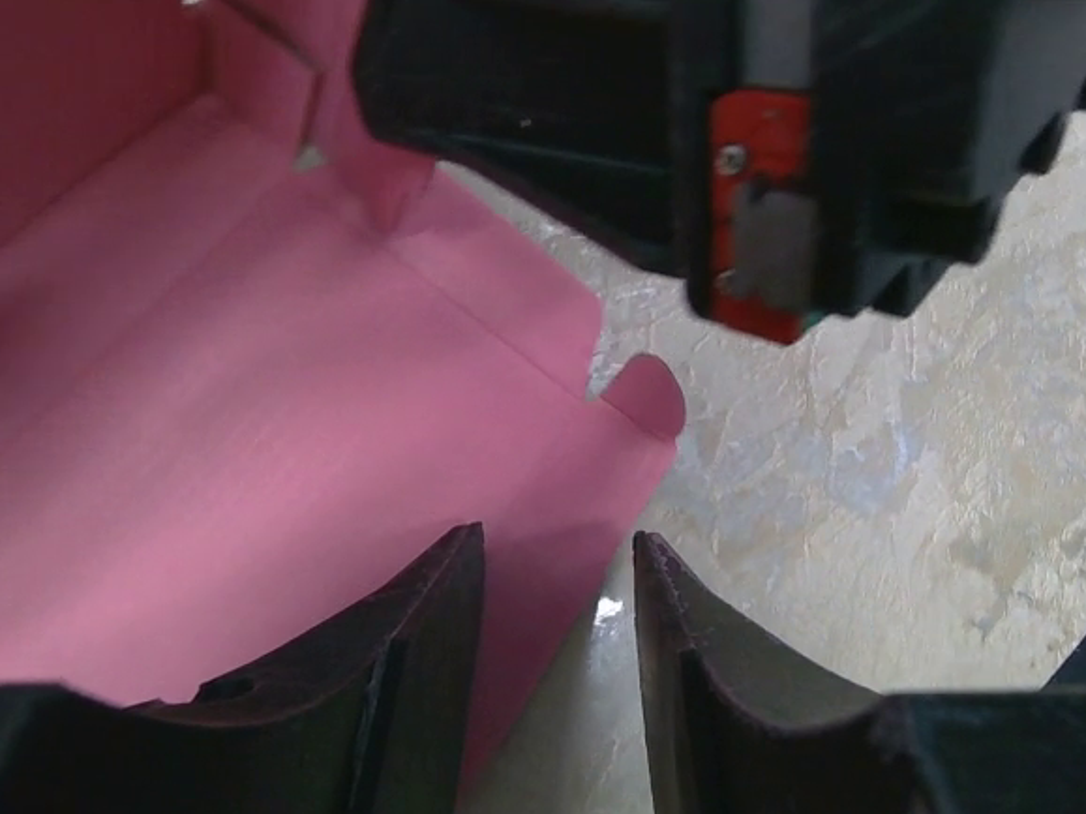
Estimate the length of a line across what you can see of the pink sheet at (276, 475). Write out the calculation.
True size ≈ 12.7 cm
Edges: (4, 245), (530, 689)
Size in the image = √((530 − 4)² + (689 − 245)²) = 688 px
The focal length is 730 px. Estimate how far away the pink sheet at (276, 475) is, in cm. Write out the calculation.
Distance from the camera = focal length × true size / size in the image = 730 × 12.7 / 688 = 13.5 cm
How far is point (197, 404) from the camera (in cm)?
13.4
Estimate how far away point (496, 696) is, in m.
0.149
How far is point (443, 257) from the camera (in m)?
0.158
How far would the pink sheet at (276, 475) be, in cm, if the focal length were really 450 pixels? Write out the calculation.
Distance from the camera = focal length × true size / size in the image = 450 × 12.7 / 688 = 8.3 cm
